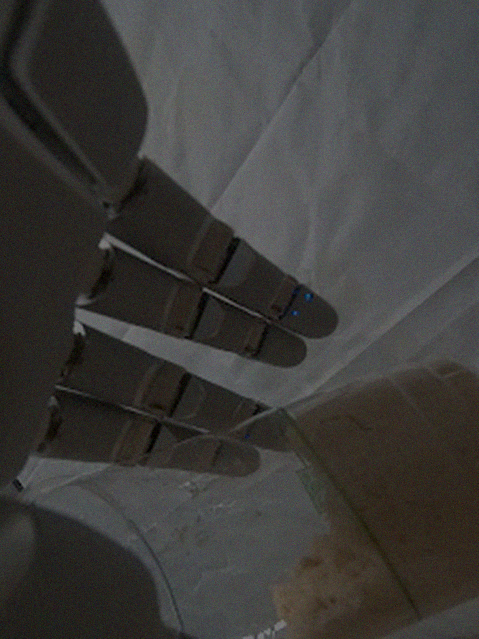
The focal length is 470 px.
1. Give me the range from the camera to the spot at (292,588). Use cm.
10.0
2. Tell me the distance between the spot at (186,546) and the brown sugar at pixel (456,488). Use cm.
5.7
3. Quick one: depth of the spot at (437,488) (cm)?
10.4
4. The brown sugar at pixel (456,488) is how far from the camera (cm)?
10.4
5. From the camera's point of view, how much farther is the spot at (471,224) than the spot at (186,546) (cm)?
35.2
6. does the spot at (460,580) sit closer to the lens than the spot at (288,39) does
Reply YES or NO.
YES
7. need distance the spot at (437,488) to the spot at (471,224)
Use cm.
39.7
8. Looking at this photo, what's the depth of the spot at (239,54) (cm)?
54.1
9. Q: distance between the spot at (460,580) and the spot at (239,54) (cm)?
55.1
